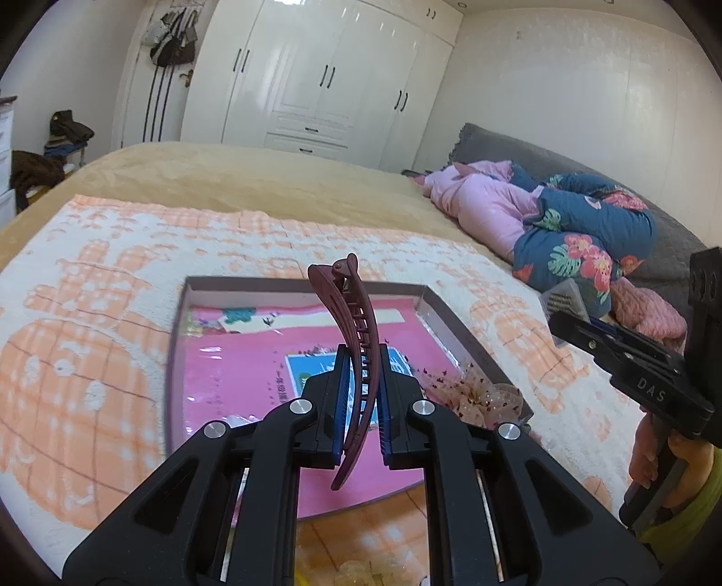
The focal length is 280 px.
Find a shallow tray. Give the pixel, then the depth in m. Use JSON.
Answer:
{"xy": [432, 311], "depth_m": 0.361}

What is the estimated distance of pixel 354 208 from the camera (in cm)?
73.5

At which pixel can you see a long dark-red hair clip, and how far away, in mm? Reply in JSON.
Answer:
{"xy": [350, 334], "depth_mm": 106}

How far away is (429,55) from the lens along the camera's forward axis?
81.61 inches

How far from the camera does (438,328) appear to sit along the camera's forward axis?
34.9cm

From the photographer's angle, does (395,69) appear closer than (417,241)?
No

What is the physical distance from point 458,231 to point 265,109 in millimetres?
2075

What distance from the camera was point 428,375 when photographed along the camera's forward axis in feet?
0.822

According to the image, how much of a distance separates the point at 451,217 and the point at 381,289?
88.3 cm

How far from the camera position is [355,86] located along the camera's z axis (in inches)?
82.77

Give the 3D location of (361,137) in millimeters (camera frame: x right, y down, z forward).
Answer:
(4, -1462, 2443)

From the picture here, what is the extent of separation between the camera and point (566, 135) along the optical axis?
1284mm

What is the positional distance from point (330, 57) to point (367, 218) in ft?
7.306

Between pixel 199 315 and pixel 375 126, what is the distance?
272.3 cm

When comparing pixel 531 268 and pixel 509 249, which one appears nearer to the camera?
pixel 531 268

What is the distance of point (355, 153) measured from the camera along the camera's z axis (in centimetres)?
252.4

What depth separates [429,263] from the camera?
549 mm

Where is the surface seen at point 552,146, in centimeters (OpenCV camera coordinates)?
(133.4, -98.2, 140.7)
